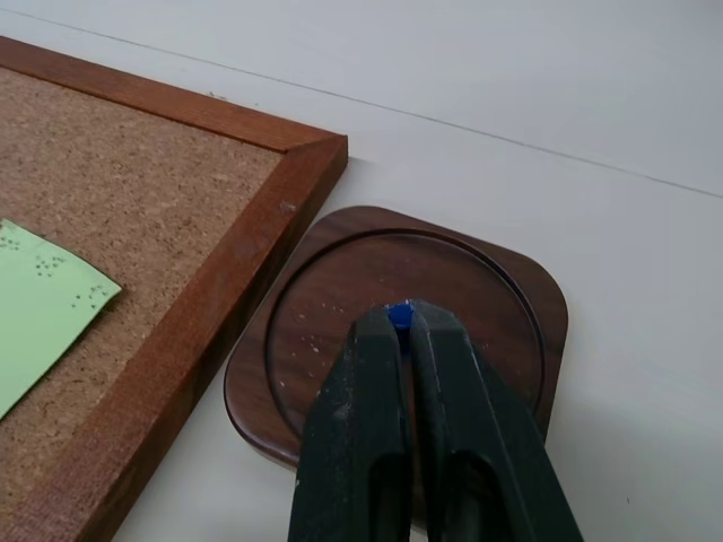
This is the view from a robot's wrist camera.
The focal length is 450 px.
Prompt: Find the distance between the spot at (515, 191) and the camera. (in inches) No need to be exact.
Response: 7 inches

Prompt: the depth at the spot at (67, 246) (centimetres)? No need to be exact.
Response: 15 centimetres

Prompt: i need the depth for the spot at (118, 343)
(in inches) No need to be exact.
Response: 5 inches

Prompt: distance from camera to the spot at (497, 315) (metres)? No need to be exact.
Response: 0.14 metres

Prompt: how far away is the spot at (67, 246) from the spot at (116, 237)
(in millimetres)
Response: 16 millimetres

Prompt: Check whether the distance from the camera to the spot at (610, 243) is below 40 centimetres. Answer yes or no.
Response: Yes

